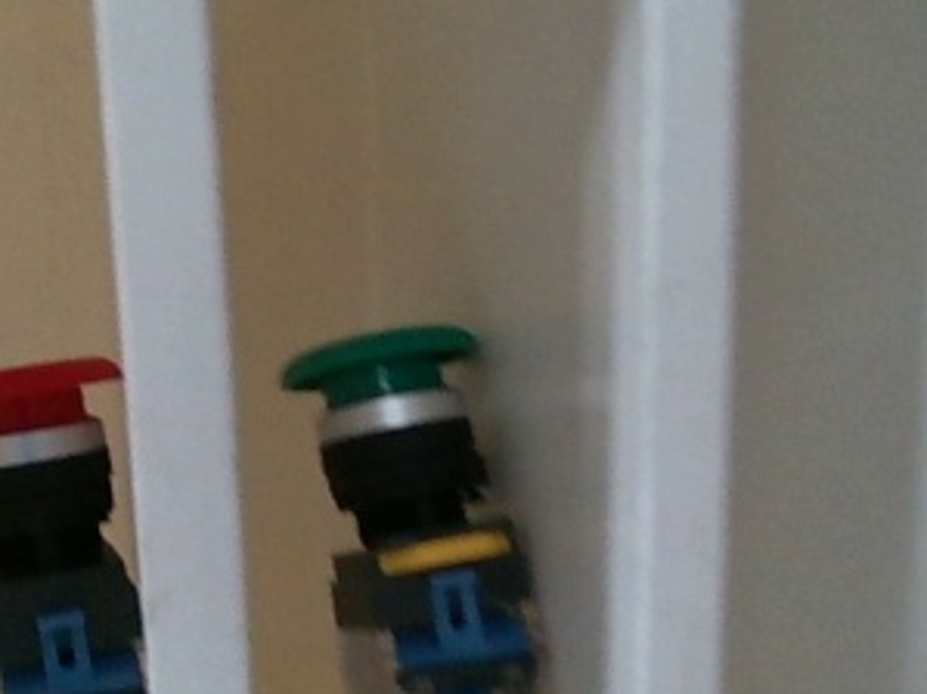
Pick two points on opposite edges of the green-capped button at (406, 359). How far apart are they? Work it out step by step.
Real size ≈ 3.7 cm
Endpoints: (283, 384), (477, 345)
Apparent size = √((477 − 283)² + (384 − 345)²) = 198 px
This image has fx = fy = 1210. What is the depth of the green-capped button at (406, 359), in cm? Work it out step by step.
Distance from the camera = focal length × real size / apparent size = 1210 × 3.7 / 198 = 22.6 cm
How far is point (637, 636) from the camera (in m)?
0.164
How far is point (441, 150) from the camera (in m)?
0.229
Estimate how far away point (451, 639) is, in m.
0.212
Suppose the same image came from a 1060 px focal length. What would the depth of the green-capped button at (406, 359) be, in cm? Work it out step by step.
Distance from the camera = focal length × real size / apparent size = 1060 × 3.7 / 198 = 19.8 cm
